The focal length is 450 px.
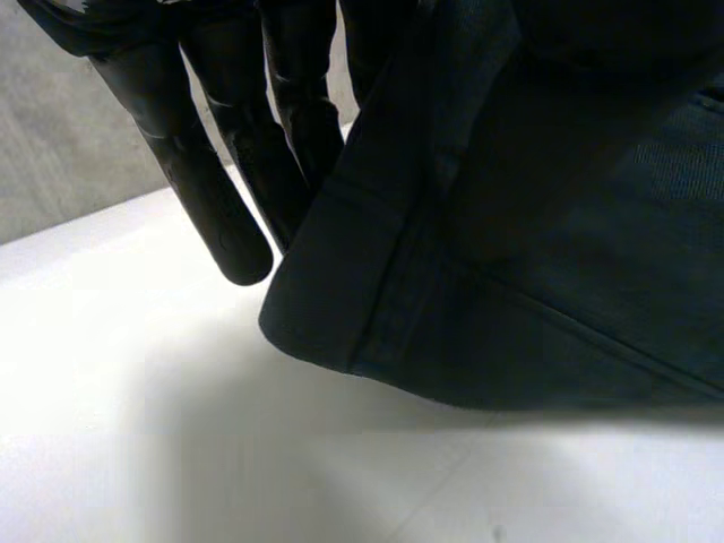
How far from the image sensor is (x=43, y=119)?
0.474 metres

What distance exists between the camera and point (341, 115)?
72.5cm

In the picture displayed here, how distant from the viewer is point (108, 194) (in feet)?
1.740

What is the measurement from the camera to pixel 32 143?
0.472m

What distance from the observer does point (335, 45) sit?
68.5cm

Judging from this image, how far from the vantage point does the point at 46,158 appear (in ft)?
1.586

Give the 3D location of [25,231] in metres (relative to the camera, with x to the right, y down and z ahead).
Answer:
(-0.372, -0.049, 0.485)

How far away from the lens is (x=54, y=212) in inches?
19.64

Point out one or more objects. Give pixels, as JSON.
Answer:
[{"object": "shorts", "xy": [487, 335]}]

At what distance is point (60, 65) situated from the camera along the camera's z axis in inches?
18.60

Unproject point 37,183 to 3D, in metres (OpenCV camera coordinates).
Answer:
(-0.357, -0.101, 0.483)
